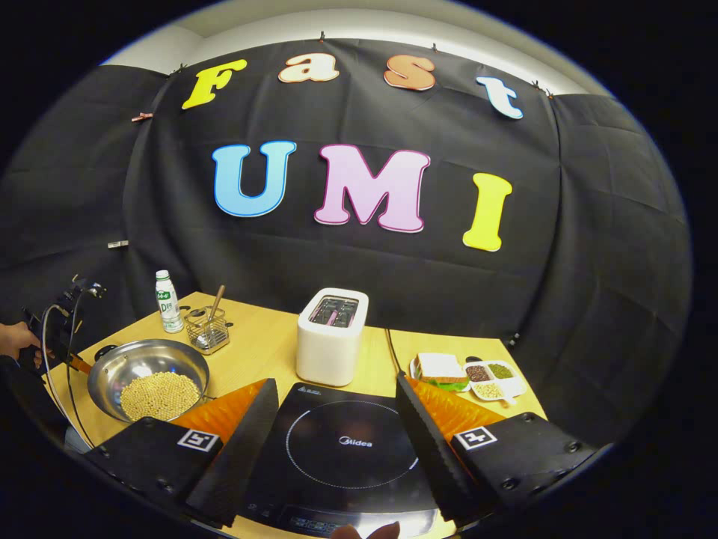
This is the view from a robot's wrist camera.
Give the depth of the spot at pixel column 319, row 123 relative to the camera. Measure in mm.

687 millimeters.

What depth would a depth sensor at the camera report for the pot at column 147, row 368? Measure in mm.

317 millimeters.

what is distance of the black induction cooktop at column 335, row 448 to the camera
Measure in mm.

261 millimeters.

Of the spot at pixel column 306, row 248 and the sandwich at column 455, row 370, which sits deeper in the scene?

The spot at pixel column 306, row 248.

